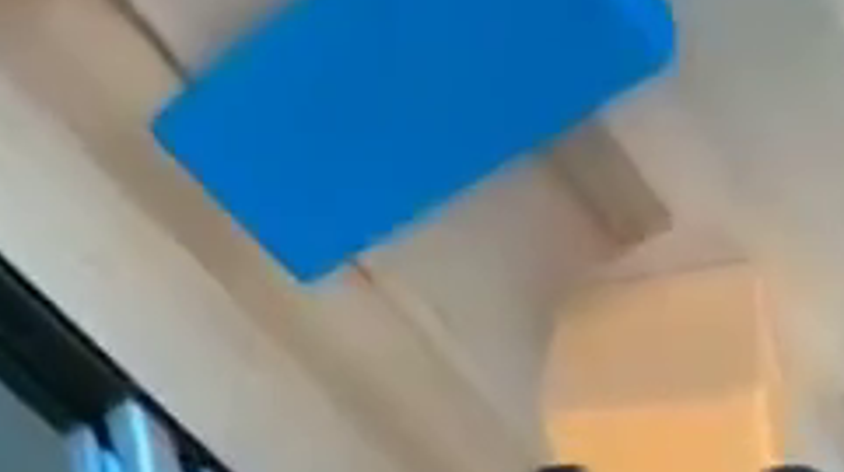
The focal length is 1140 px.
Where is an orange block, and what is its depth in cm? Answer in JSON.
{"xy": [667, 421], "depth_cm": 13.6}
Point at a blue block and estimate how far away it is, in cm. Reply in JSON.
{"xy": [485, 22], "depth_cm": 13.1}
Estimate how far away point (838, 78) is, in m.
0.143
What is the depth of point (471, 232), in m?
0.163
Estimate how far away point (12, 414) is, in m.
0.196
